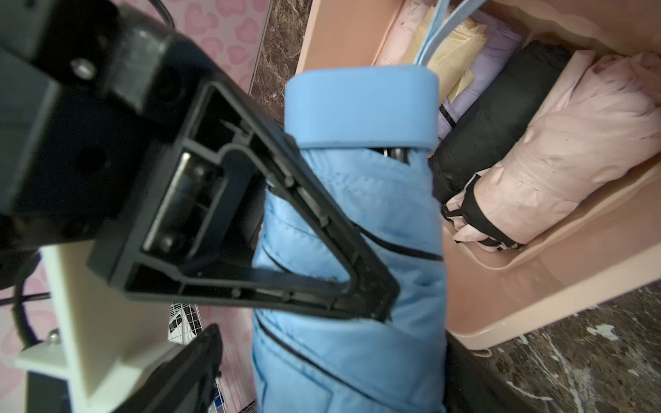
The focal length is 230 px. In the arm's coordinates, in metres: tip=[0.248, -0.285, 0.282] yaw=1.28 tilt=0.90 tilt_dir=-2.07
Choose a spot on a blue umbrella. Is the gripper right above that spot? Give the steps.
Blue umbrella: at (394, 200)
Where the gripper would land: (323, 336)
Error right in the image ~ 0.021 m
Error up in the image ~ 0.056 m
Image right, in the arm's axes = (cos(yaw), sin(yaw)) = (cos(1.28), sin(1.28)) = (0.287, 0.958)
Image up, in the arm's axes = (-sin(yaw), cos(yaw)) = (-0.958, 0.287)
Move = error right * image right + error up * image up = 0.021 * (0.287, 0.958) + 0.056 * (-0.958, 0.287) = (-0.048, 0.036) m
New position = tip + move = (0.248, -0.285) + (-0.048, 0.036) = (0.200, -0.249) m
Length of the move = sqrt((-0.048)**2 + 0.036**2) = 0.060 m
Lined up (within 0.02 m)? 0.060 >= 0.02, so no
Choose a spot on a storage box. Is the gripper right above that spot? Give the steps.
Storage box: at (536, 307)
Where the gripper would land: (323, 336)
Error right in the image ~ 0.050 m
Error up in the image ~ -0.021 m (measured in the arm's xy plane; from this camera angle, the point appears above the landing spot)
Image right, in the arm's axes = (cos(yaw), sin(yaw)) = (cos(1.28), sin(1.28)) = (0.287, 0.958)
Image up, in the arm's axes = (-sin(yaw), cos(yaw)) = (-0.958, 0.287)
Move = error right * image right + error up * image up = 0.050 * (0.287, 0.958) + (-0.021) * (-0.958, 0.287) = (0.034, 0.042) m
New position = tip + move = (0.248, -0.285) + (0.034, 0.042) = (0.282, -0.243) m
Length of the move = sqrt(0.034**2 + 0.042**2) = 0.054 m
Lined up (within 0.02 m)? 0.054 >= 0.02, so no
